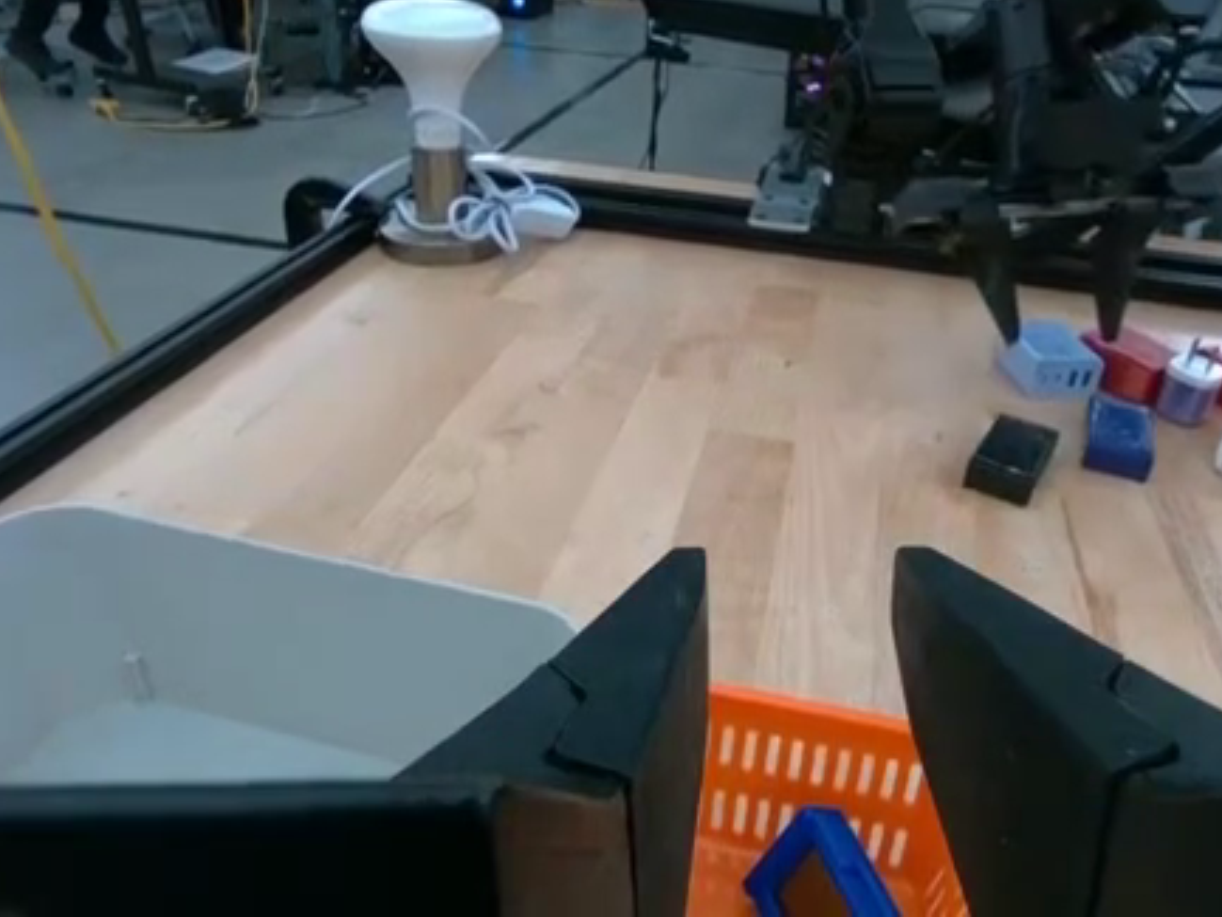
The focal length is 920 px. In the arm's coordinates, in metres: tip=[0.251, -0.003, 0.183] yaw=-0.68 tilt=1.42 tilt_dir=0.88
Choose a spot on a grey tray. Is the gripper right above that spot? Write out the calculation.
Grey tray: pixel (86, 664)
Going straight down, the gripper lands: below the image
Offset right in the image ≈ -0.209 m
Offset up in the image ≈ 0.142 m
Image right, in the arm's axes = (cos(yaw), sin(yaw)) = (cos(-0.68), sin(-0.68)) = (0.778, -0.629)
Image up, in the arm's axes = (-sin(yaw), cos(yaw)) = (0.629, 0.778)
Move = offset right × image right + offset up × image up = -0.209 × (0.778, -0.629) + 0.142 × (0.629, 0.778) = (-0.073, 0.242) m
New position = tip + move = (0.251, -0.003) + (-0.073, 0.242) = (0.178, 0.239) m
Distance to move = √((-0.073)² + 0.242²) = 0.253 m
Lined up (within 0.02 m)? 0.253 ≥ 0.02, so no
